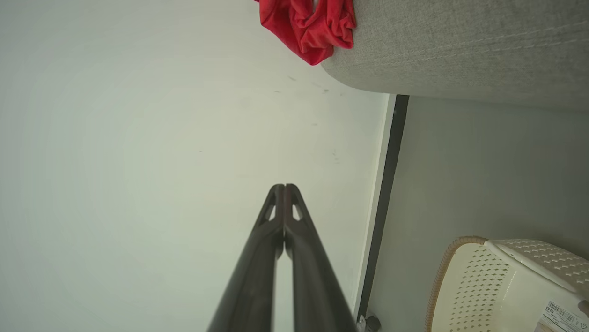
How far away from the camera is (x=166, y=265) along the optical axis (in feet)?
2.417

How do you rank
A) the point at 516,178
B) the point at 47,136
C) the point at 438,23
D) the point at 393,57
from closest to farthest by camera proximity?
the point at 438,23 < the point at 393,57 < the point at 516,178 < the point at 47,136

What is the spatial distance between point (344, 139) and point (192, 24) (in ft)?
1.553

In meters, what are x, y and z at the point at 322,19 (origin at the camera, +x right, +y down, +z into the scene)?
(0.033, -0.170, 0.274)

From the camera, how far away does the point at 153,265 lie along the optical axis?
728mm

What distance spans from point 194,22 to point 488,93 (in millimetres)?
578

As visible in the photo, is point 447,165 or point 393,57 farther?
point 447,165

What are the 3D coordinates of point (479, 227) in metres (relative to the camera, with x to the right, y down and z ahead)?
(0.398, 0.131, 0.463)

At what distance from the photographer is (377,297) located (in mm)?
849

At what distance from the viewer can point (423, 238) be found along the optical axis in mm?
621

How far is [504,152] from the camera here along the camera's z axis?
41.4 cm

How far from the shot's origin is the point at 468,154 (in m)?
0.489

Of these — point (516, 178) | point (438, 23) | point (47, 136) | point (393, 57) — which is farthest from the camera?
point (47, 136)

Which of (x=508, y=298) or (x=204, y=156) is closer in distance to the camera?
(x=508, y=298)

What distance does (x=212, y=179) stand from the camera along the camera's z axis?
66.3 cm

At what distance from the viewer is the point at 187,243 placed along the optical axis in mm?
724

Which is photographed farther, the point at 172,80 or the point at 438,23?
the point at 172,80

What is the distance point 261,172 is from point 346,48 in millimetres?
448

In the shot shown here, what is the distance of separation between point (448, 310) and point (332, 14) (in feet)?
1.832

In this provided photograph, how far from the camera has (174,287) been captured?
775 millimetres

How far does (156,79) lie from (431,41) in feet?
1.925

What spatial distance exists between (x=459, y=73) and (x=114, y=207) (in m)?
0.822

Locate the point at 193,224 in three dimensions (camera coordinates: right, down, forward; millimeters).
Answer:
(-322, 185, 704)
